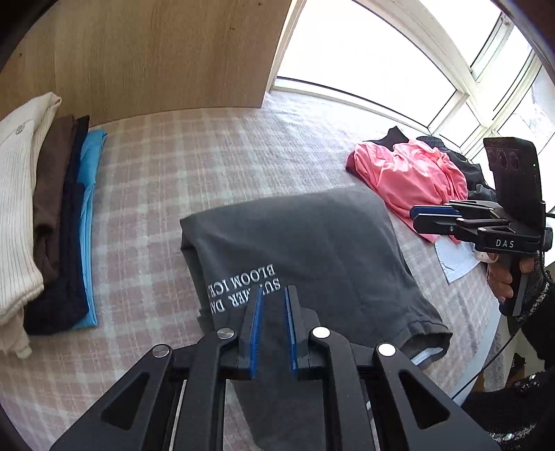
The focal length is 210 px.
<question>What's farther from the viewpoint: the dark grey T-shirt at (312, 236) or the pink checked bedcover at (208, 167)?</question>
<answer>The pink checked bedcover.</answer>
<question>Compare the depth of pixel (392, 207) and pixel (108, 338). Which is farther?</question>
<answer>Pixel (392, 207).</answer>
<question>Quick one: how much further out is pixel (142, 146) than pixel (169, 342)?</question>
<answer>About 8.5 cm.</answer>
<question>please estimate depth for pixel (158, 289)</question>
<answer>About 15.7 cm.</answer>
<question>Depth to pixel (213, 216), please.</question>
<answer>About 16.5 cm.</answer>
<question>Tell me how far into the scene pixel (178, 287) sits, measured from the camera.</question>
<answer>About 16.3 cm.</answer>
